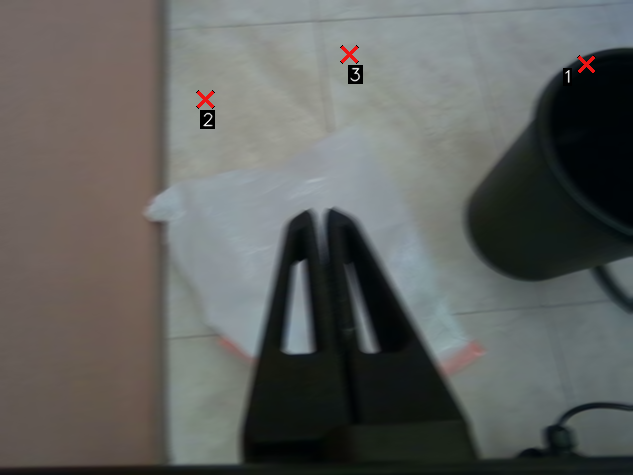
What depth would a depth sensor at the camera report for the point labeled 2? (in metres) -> ~0.802 m
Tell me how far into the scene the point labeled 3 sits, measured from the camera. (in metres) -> ~0.878 m
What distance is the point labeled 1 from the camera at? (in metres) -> ~0.546 m
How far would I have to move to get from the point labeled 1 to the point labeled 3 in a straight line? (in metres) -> ~0.451 m
